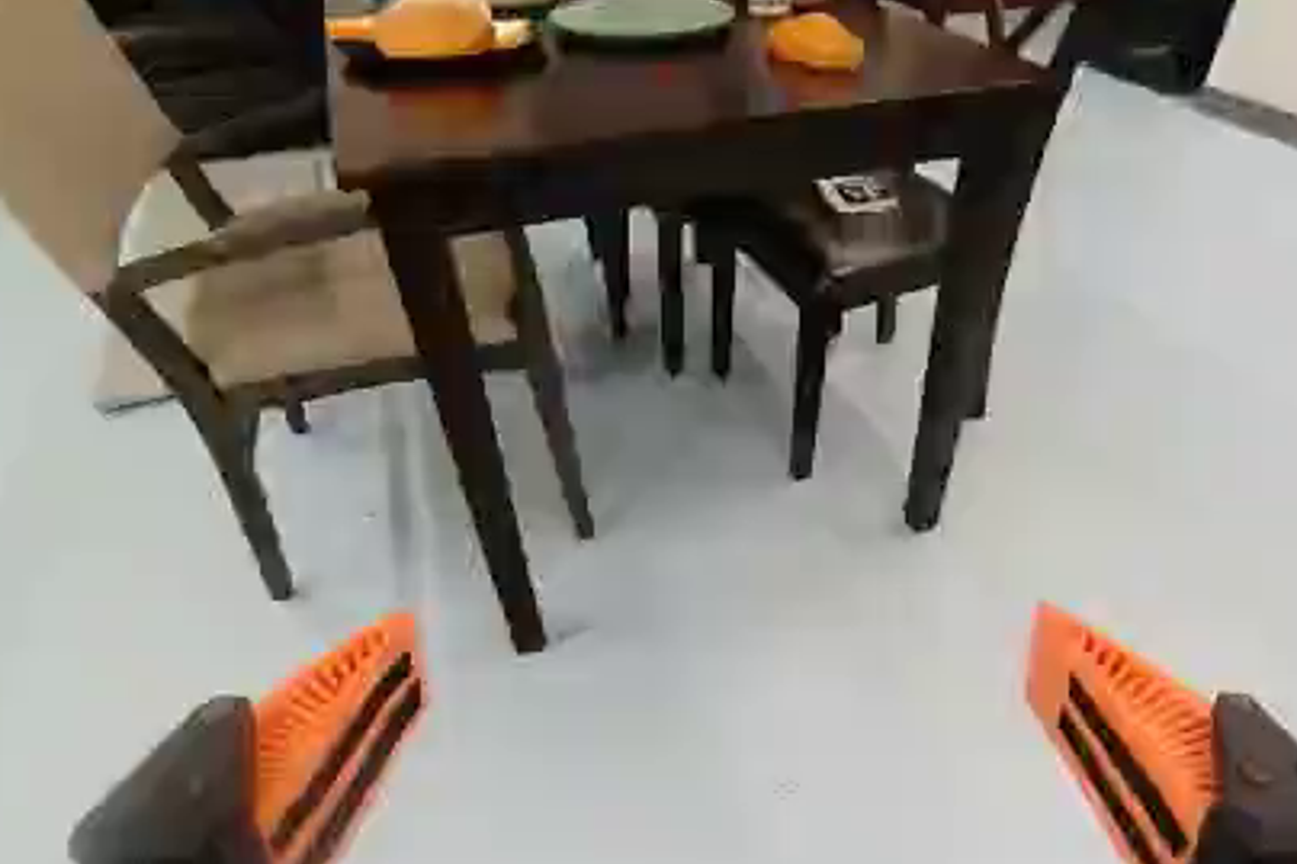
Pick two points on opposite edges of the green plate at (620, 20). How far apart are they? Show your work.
Actual size ≈ 24.7 cm
Edges: (550, 25), (733, 13)
Size in pixels = sqrt((733 - 550)^2 + (25 - 13)^2) = 183 px
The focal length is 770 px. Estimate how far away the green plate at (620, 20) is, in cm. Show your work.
Depth = focal length * actual size / size in pixels = 770 * 24.7 / 183 = 103.9 cm
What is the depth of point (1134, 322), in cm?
184.3
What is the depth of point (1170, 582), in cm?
121.9
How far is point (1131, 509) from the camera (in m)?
1.35
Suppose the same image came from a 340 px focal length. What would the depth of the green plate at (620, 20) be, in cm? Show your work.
Depth = focal length * actual size / size in pixels = 340 * 24.7 / 183 = 45.9 cm
